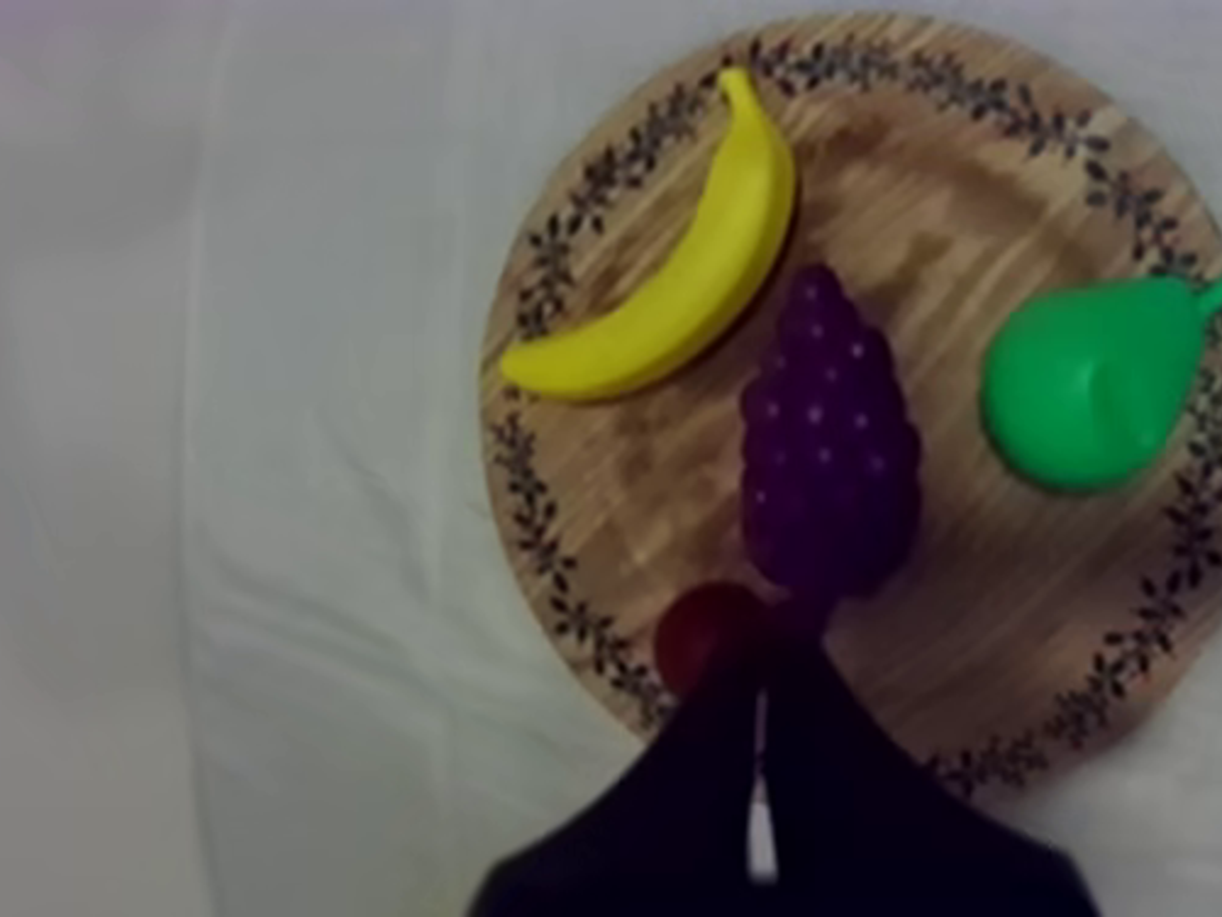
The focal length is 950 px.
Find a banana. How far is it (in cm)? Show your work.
Pixel: (586, 364)
Edge pixels: (572, 399), (778, 130)
Apparent span = √((778 - 572)² + (399 - 130)²) = 339 px
Real span ≈ 13.3 cm
Distance from the camera = focal length × real span / apparent span = 950 × 13.3 / 339 = 37.3 cm
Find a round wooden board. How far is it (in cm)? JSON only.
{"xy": [996, 191], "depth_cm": 33.8}
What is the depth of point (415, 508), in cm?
45.1
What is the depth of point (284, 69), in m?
0.45
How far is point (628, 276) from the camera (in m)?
0.39
